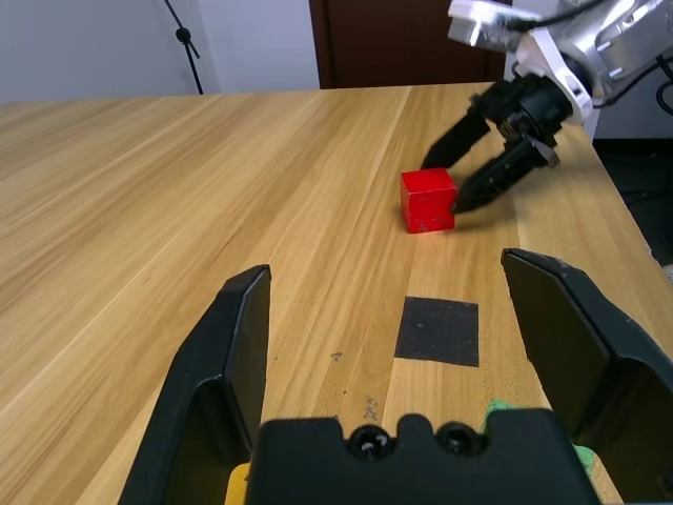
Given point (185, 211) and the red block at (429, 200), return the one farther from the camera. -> Point (185, 211)
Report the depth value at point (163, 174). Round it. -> 51 cm
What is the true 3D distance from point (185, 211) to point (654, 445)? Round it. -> 42 cm
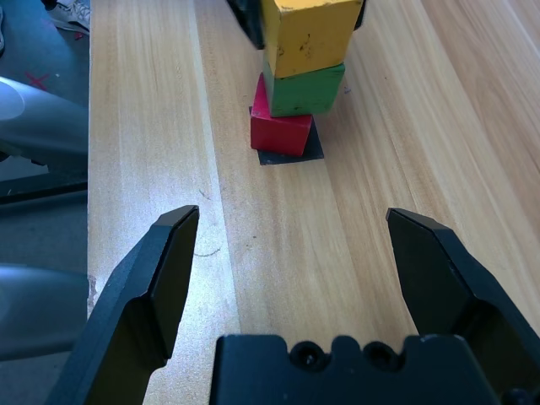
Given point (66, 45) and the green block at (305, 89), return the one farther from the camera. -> Point (66, 45)
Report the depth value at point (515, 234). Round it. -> 24 cm
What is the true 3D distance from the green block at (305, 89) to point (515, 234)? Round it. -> 18 cm
